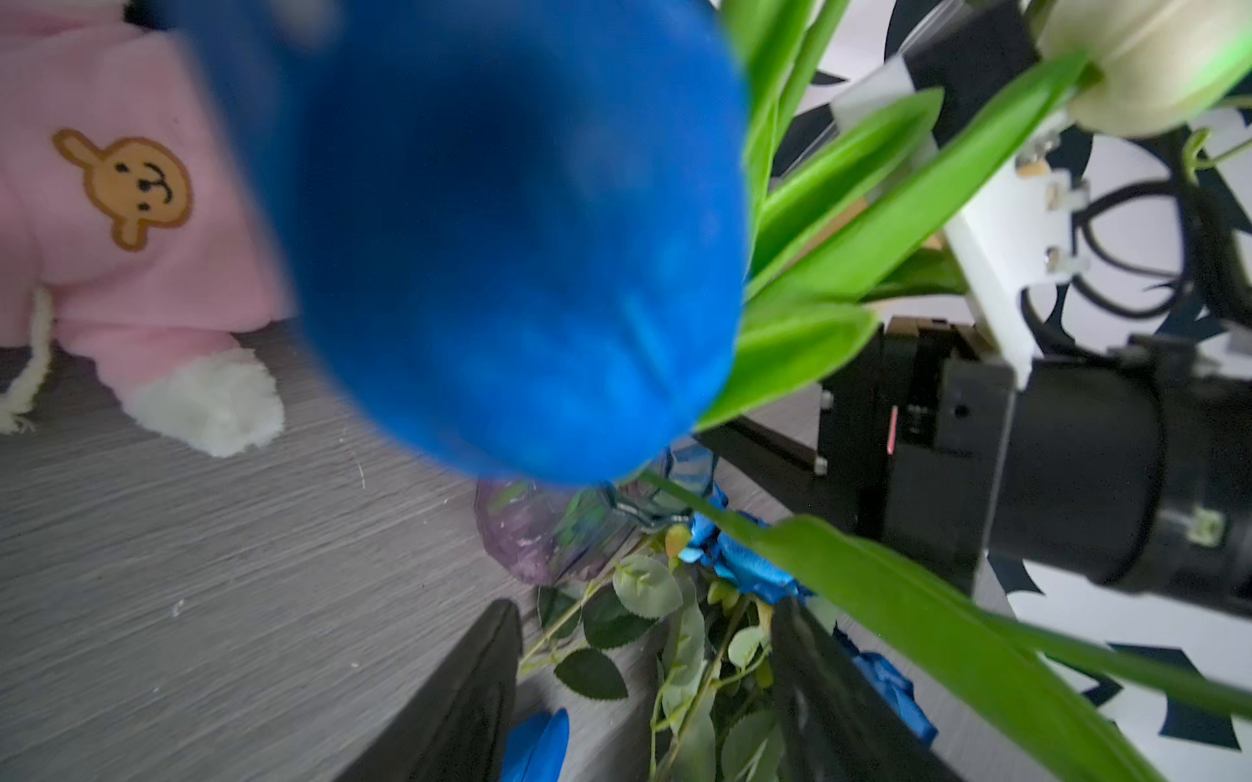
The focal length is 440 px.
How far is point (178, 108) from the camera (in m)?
0.174
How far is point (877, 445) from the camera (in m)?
0.127
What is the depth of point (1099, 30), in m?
0.090
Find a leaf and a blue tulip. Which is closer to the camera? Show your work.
Leaf: pixel (589, 672), depth ≈ 24.8 cm
Blue tulip: pixel (536, 745), depth ≈ 21.8 cm
Depths: 21.8 < 24.8
Closer to the camera: blue tulip
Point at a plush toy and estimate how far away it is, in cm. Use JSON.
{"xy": [137, 264], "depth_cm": 17.4}
